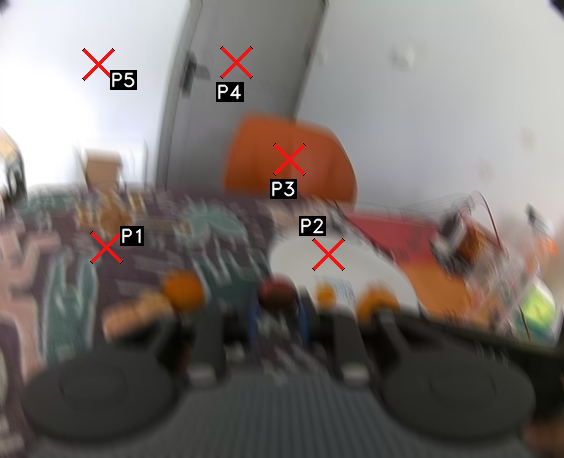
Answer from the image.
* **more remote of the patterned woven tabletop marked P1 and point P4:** point P4
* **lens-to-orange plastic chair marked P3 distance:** 85.3 centimeters
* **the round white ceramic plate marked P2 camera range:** 38.8 centimeters
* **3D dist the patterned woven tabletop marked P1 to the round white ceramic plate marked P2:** 31.4 centimeters
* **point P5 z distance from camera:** 100.6 centimeters
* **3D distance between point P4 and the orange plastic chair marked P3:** 101.5 centimeters
